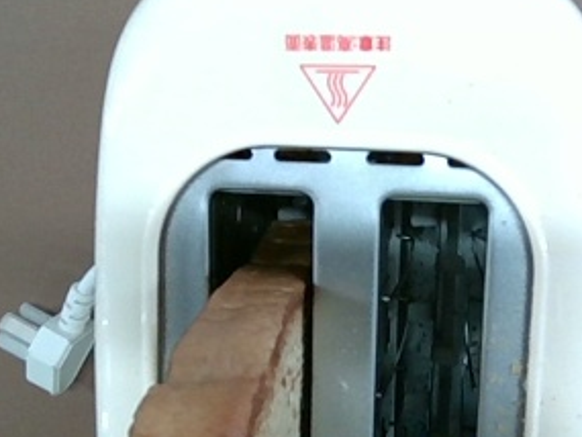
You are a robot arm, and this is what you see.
Q: What depth does the camera see point <266, 378> at?
A: 150 millimetres
Q: How far off is point <376, 31> from whoever took this picture?
A: 177 millimetres
Q: which one is more distant the white toaster seen at <358, 54> or point <229, 413>
A: The white toaster seen at <358, 54>
Q: Which is the far one, point <266, 109> or point <58, 266>?
A: Point <58, 266>
Q: Find the distance between point <350, 141> and the camera.
A: 182 millimetres
Q: From the camera, how far is point <190, 45>?
A: 185 millimetres
